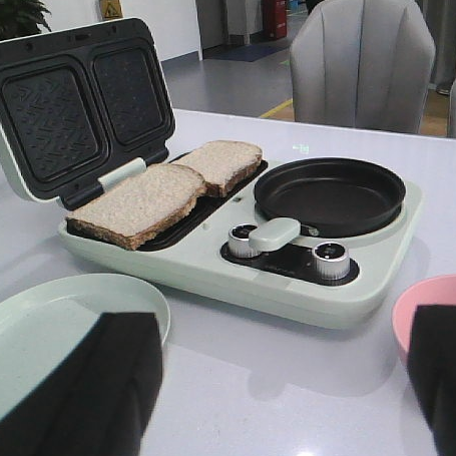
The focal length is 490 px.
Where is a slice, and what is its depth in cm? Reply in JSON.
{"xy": [148, 201], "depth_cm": 53.1}
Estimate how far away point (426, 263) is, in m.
0.537
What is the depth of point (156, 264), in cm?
46.8
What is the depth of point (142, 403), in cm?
8.9
